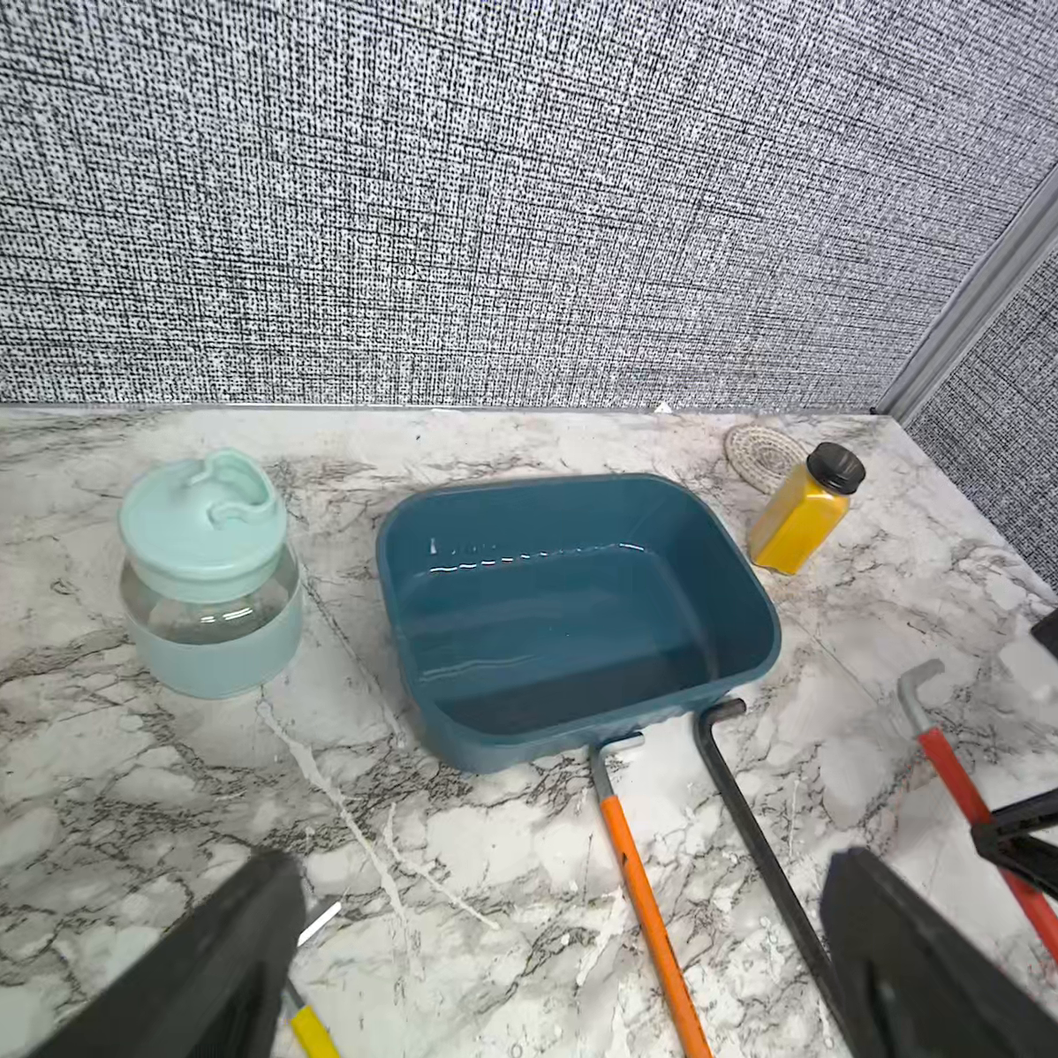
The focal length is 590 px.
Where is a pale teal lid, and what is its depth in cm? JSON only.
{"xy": [200, 510], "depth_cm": 25.9}
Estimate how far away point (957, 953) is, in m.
0.070
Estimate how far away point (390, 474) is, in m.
0.450
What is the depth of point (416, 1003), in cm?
26.1
